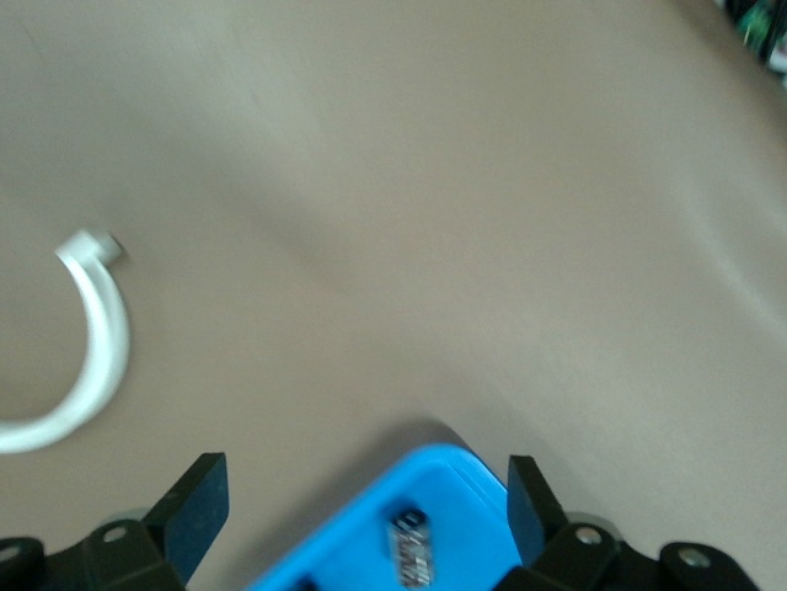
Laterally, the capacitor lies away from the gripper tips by 2.1 cm right.
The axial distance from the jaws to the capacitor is 15.6 cm.
